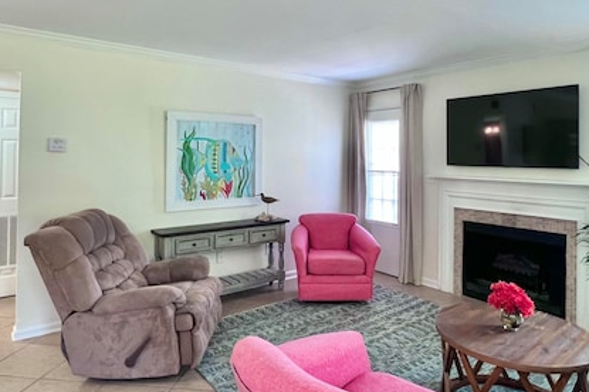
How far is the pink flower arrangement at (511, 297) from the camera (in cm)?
227.3
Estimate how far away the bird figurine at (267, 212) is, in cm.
458.2
